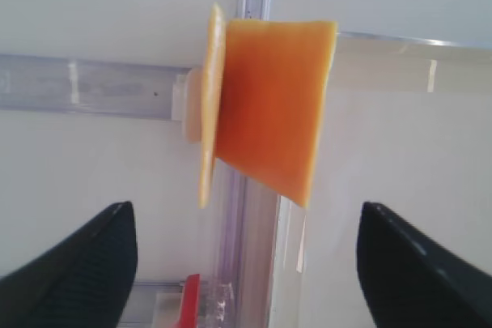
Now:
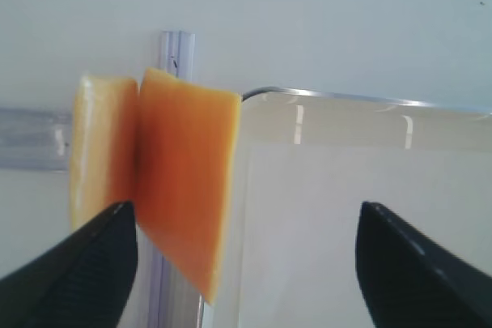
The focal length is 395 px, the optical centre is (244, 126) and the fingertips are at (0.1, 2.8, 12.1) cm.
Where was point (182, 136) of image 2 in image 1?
[274, 70]
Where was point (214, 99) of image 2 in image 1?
[309, 29]
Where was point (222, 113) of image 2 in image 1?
[319, 40]
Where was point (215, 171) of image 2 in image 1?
[309, 93]
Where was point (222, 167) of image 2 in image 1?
[318, 87]
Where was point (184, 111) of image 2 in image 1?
[276, 47]
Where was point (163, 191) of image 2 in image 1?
[252, 123]
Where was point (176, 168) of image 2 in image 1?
[267, 100]
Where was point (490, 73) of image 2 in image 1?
out of view
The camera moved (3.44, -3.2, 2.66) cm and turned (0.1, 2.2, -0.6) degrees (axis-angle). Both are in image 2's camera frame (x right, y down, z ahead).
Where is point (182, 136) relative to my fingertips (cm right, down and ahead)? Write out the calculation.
In image 1: (274, 70)
Lens distortion: small
Without the rotation = (274, 70) rotated by (-0.1, -2.2, 0.6) degrees = (259, 71)
Parallax in x = 259 - 182 = 77 px
Pixels from centre = 259 - 244 = 15 px
Depth = (focal length × move right - pixels from centre × move ahead) / parallax = (395 × 3.44 - 15 × 2.66) / 77 = (1358.8 - 39.9) / 77 = 1318.9 / 77 = 17.1 cm
Right of the camera = (x - centre x) × depth / focal length = (182 - 244) × 17.1 / 395 = -2.7 cm
Down from the camera = (y - centre y) × depth / focal length = (136 - 126) × 17.1 / 395 = 0.4 cm
From the fingertips = (right, down, depth) - fingertips = (-2.7, 0.4, 17.1) - (0.1, 2.8, 12.1) = (-2.8, -2.4, 5.0) cm
If I closed now, would that point be between the fingertips? no
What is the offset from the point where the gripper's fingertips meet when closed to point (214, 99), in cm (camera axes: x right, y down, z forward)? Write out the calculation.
In image 1: (309, 29)
Lens distortion: small
Without the rotation = (309, 29) rotated by (-0.1, -2.2, 0.6) degrees = (294, 31)
Parallax in x = 294 - 214 = 80 px
Pixels from centre = 294 - 244 = 50 px
Depth = (focal length × move right - pixels from centre × move ahead) / parallax = (395 × 3.44 - 50 × 2.66) / 80 = (1358.8 - 133) / 80 = 1225.8 / 80 = 15.3 cm
Right of the camera = (x - centre x) × depth / focal length = (214 - 244) × 15.3 / 395 = -1.2 cm
Down from the camera = (y - centre y) × depth / focal length = (99 - 126) × 15.3 / 395 = -1.0 cm
From the fingertips = (right, down, depth) - fingertips = (-1.2, -1.0, 15.3) - (0.1, 2.8, 12.1) = (-1.3, -3.8, 3.2) cm
If I closed now, would that point be between the fingertips? no
